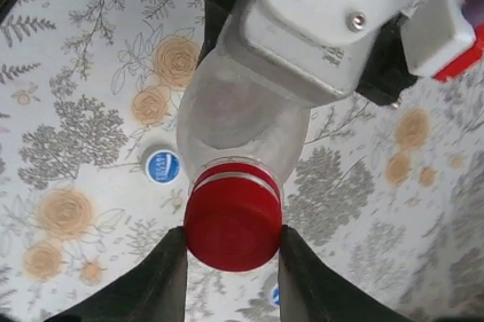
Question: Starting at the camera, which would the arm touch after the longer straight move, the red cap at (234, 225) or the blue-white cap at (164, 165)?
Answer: the blue-white cap

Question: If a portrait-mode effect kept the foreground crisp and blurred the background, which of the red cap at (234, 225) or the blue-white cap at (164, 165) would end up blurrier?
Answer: the blue-white cap

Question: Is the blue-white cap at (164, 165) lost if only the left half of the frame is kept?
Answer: no

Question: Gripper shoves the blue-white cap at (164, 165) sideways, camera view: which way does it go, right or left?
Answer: left

